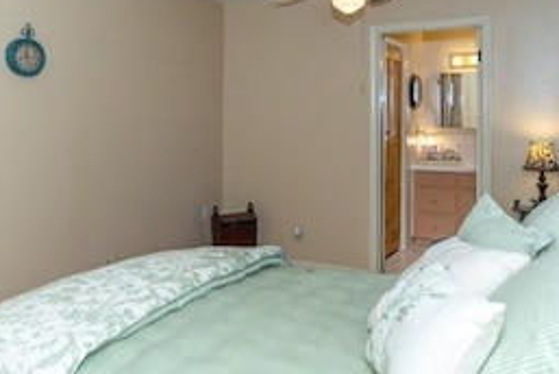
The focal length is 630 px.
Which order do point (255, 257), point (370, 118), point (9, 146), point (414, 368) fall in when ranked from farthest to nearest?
point (370, 118), point (9, 146), point (255, 257), point (414, 368)

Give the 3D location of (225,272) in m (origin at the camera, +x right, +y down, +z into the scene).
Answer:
(-0.22, 0.32, 2.46)

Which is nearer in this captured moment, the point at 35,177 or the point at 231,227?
the point at 35,177

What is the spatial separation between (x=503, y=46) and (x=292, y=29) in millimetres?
1627

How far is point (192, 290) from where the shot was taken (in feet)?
7.35

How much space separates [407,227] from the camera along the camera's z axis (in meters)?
7.03

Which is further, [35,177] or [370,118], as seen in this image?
[370,118]

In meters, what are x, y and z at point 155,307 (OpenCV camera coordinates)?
(-0.40, 0.37, 2.01)

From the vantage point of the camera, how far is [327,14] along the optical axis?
211 inches

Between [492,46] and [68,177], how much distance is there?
3233mm

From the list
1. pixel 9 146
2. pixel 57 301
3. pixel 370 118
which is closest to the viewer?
pixel 57 301

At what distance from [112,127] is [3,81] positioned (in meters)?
1.05

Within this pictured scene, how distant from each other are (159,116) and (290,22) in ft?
4.81

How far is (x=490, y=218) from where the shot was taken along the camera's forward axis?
8.01 feet

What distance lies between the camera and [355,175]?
5.42 metres

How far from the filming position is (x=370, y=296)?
2.45 m

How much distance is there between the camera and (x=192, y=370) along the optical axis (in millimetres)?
1649

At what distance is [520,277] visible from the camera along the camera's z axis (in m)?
1.77

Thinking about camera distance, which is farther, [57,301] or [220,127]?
[220,127]

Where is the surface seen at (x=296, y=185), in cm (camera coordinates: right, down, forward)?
(12, -3, 566)

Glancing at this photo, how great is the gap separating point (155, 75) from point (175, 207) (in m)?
1.11

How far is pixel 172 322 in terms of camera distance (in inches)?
78.7

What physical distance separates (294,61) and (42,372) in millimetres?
4291
